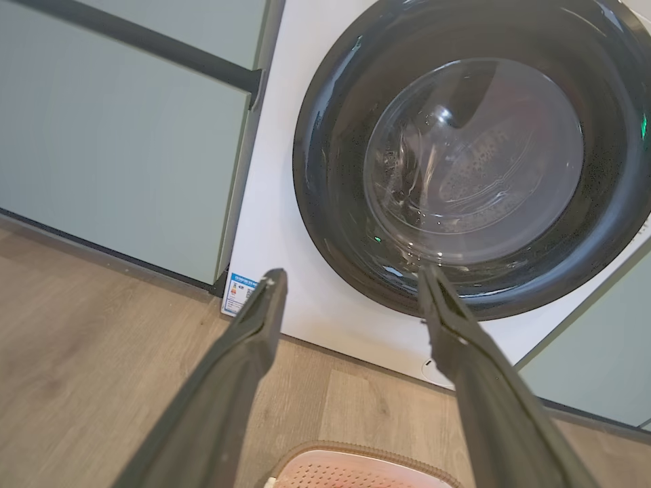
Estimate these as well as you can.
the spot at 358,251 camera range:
525 millimeters
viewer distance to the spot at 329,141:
436 millimeters
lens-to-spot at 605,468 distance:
702 millimeters
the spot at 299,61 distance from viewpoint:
400 millimeters
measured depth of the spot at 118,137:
525 millimeters
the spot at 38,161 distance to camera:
586 millimeters
